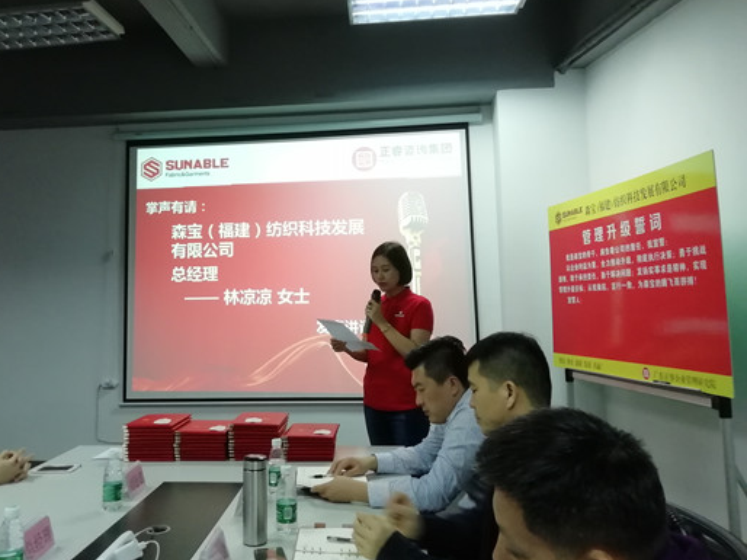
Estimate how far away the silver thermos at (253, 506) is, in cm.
171.6
